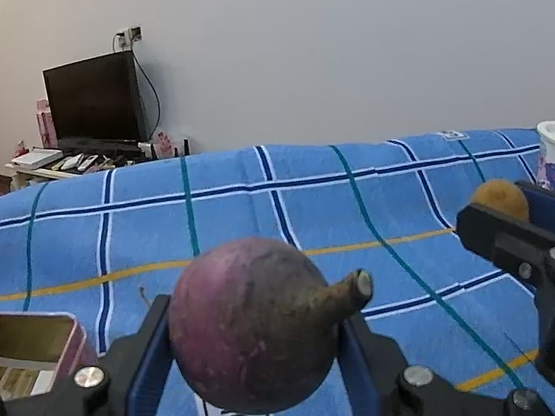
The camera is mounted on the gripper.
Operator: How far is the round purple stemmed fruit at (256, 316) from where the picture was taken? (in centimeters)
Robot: 8.6 centimeters
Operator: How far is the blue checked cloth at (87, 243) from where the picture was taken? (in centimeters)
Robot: 30.4 centimeters
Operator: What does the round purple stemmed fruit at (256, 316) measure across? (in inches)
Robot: 1.8 inches
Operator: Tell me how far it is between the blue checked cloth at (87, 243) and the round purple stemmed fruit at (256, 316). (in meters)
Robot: 0.262 meters
